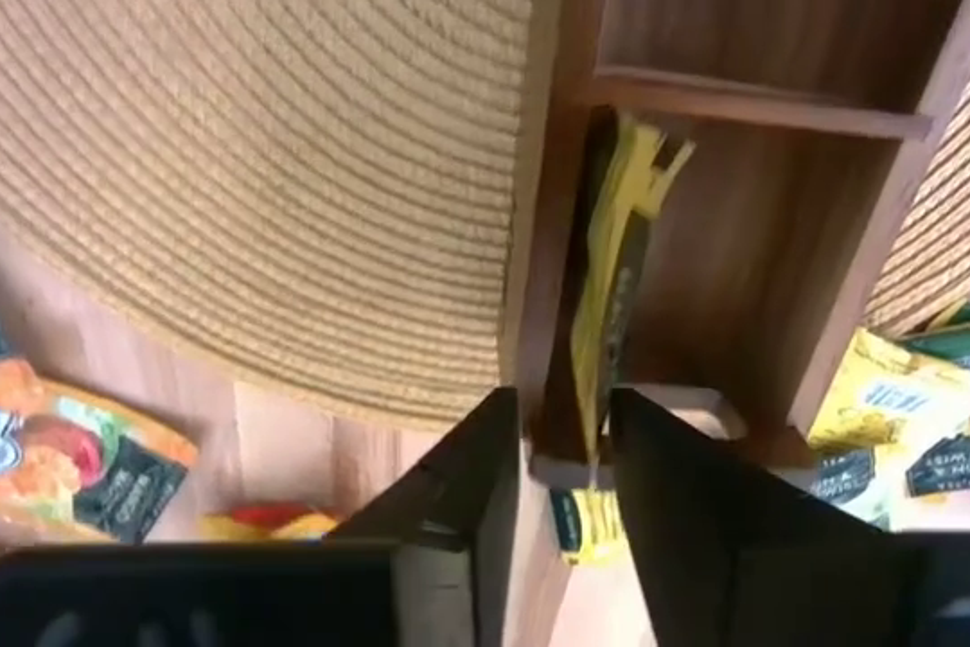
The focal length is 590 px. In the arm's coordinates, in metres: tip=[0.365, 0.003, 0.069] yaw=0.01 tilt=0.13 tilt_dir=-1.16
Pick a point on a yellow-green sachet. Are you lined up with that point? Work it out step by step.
Yellow-green sachet: at (608, 288)
Spot straight below the gripper: (565, 369)
Gap right in the image ≈ 0.006 m
Gap up in the image ≈ 0.023 m
Image right, in the arm's axes = (cos(yaw), sin(yaw)) = (cos(0.01), sin(0.01)) = (1.000, 0.010)
Image up, in the arm's axes = (-sin(yaw), cos(yaw)) = (-0.010, 1.000)
Move = gap right × image right + gap up × image up = 0.006 × (1.000, 0.010) + 0.023 × (-0.010, 1.000) = (0.006, 0.023) m
New position = tip + move = (0.365, 0.003) + (0.006, 0.023) = (0.371, 0.026) m
Length of the move = √(0.006² + 0.023²) = 0.024 m
Lined up (within 0.02 m)? 0.024 ≥ 0.02, so no
